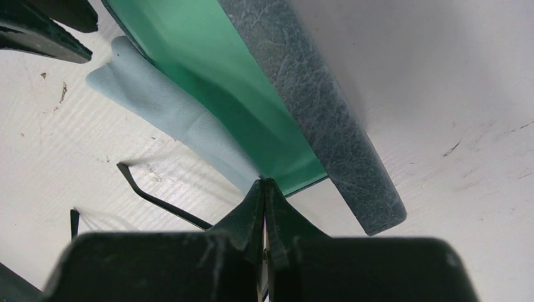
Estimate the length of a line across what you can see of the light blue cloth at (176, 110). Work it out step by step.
Actual span ≈ 11.6 cm
Endpoints: (109, 62), (254, 166)
Apparent span = √((254 - 109)² + (166 - 62)²) = 178 px
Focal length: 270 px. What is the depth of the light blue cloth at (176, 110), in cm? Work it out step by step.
Distance = focal length × actual span / apparent span = 270 × 11.6 / 178 = 17.6 cm
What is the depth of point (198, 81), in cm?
17.2
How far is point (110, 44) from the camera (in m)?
0.177
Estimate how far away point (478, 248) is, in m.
0.200
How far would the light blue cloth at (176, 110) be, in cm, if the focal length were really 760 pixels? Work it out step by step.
Distance = focal length × actual span / apparent span = 760 × 11.6 / 178 = 49.5 cm
